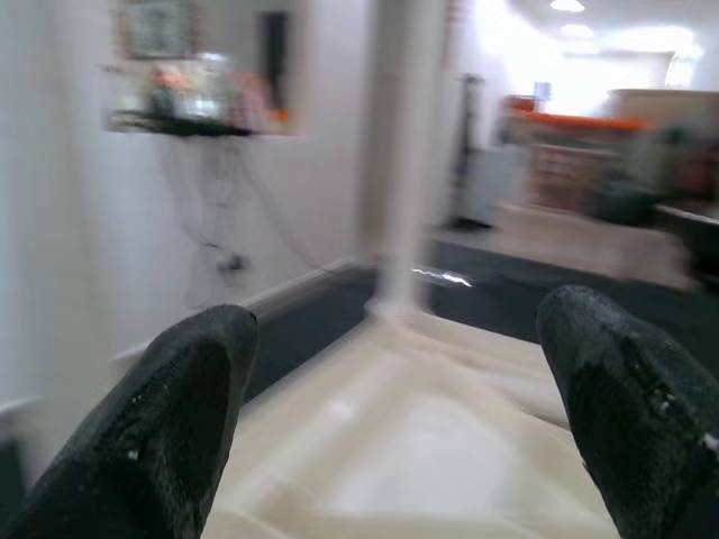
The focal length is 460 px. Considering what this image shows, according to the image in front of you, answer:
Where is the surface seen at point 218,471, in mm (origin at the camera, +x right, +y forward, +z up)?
(-26, 82, -37)

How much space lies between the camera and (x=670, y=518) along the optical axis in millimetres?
62

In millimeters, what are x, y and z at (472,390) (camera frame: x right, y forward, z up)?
(87, 351, -97)

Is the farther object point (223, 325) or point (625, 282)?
point (625, 282)

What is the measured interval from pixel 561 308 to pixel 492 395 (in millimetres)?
272

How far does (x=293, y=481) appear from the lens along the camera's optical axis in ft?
0.87

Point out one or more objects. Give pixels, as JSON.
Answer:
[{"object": "upright leg", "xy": [404, 157]}]

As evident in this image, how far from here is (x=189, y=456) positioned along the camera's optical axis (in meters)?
0.07

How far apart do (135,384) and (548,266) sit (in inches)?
33.23

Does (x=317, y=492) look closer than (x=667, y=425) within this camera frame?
No

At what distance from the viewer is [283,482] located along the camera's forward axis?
26.2 cm

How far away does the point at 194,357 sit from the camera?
0.235 ft

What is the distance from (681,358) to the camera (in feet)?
0.22

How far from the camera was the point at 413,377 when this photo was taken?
1.226 ft

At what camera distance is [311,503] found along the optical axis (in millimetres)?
251

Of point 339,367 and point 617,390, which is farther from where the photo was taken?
point 339,367
